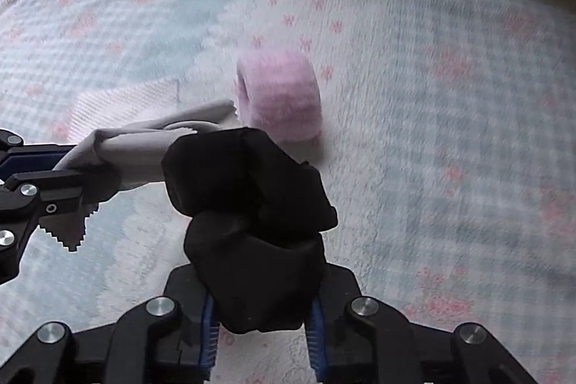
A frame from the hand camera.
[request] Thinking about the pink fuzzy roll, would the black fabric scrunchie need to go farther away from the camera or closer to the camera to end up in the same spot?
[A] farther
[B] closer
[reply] A
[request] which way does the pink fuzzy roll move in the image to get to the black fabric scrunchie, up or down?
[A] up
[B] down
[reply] B
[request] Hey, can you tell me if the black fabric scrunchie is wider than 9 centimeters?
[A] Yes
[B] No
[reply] B
